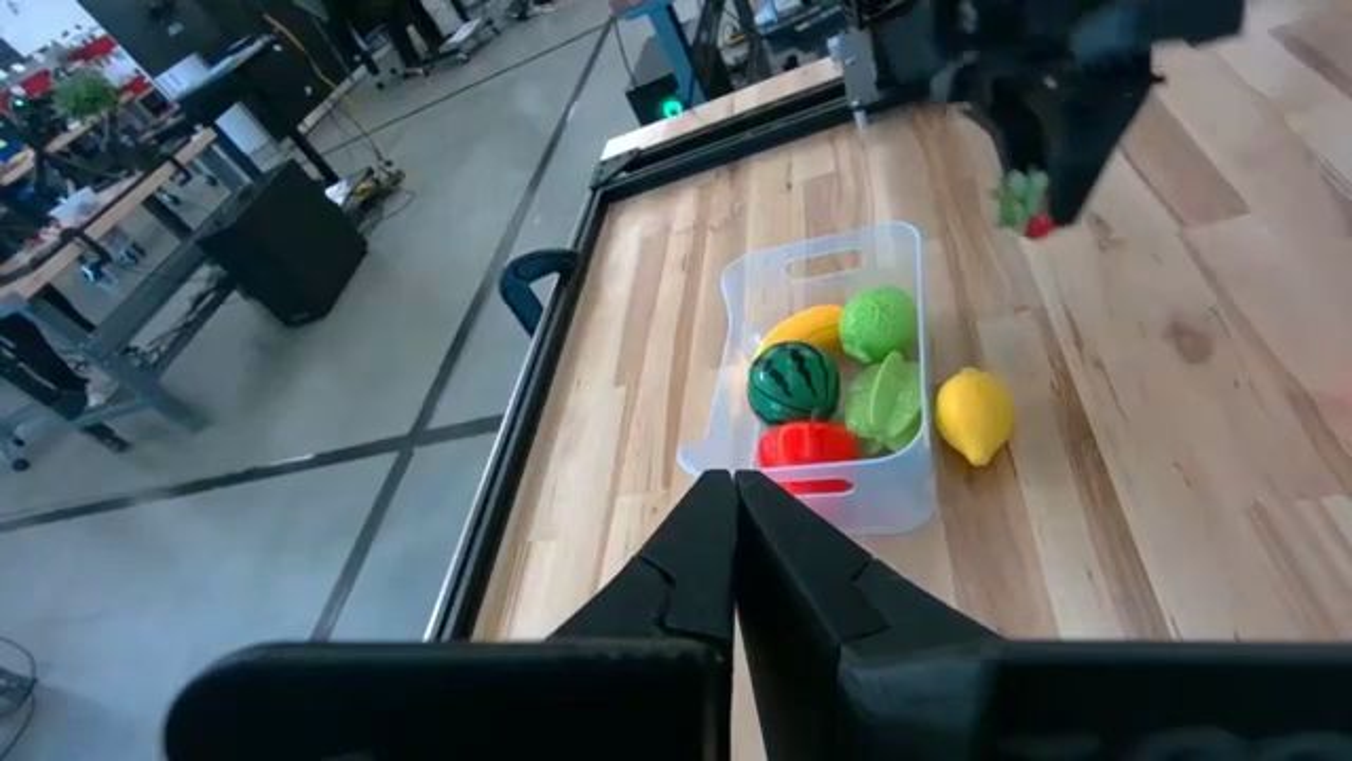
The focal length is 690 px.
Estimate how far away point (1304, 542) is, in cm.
29.9
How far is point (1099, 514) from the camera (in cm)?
34.5
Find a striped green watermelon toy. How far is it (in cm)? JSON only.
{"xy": [795, 379], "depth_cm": 43.3}
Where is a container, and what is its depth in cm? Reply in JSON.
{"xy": [799, 275], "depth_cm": 58.6}
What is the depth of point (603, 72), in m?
3.574
